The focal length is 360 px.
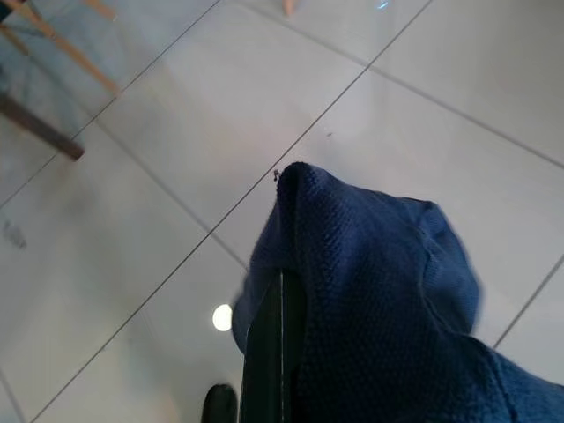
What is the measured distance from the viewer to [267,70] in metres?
1.006

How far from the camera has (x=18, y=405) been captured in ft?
2.702

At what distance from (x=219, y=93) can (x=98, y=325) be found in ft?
2.208

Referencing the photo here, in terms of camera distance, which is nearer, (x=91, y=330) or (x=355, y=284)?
(x=355, y=284)

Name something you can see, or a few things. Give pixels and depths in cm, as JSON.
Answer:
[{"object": "knitted cloth", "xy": [378, 291], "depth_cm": 8.0}]

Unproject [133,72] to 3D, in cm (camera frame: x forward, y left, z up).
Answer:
(113.2, 46.9, 41.9)

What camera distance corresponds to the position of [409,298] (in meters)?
0.080

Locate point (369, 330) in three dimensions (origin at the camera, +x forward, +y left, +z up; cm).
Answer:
(7.3, -1.8, -2.5)

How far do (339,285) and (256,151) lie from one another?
86.0cm

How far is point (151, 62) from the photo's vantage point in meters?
1.131

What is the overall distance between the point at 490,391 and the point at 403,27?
1.064m

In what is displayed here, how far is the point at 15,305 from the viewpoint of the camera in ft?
3.021

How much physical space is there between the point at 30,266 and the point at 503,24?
1.367 meters

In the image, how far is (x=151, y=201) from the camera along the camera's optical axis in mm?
935

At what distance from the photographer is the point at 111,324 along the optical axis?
0.839 metres

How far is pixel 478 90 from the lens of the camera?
2.806 ft

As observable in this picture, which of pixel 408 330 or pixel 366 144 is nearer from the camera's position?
pixel 408 330
